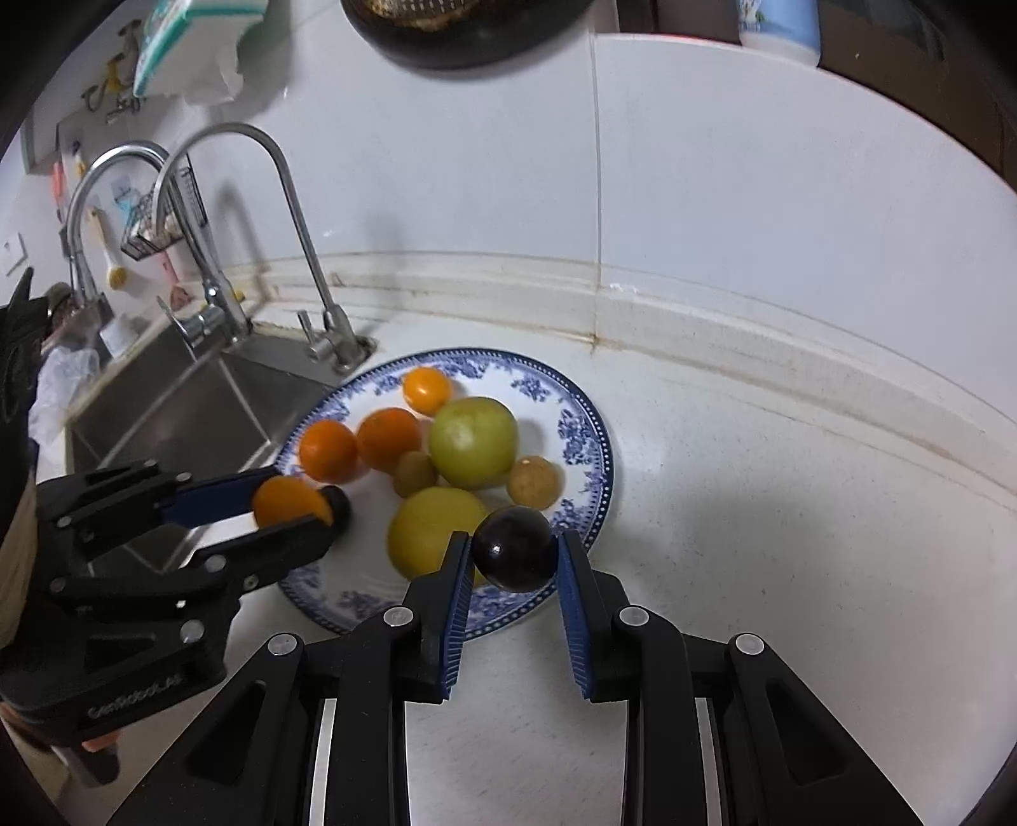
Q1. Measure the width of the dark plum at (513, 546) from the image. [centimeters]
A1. I'd estimate 2.5 cm.

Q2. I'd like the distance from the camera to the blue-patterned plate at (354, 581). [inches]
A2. The depth is 7.1 in.

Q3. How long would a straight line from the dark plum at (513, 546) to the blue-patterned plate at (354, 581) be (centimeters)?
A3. About 11.5 cm.

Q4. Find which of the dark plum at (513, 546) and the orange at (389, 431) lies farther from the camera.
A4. The orange is deeper.

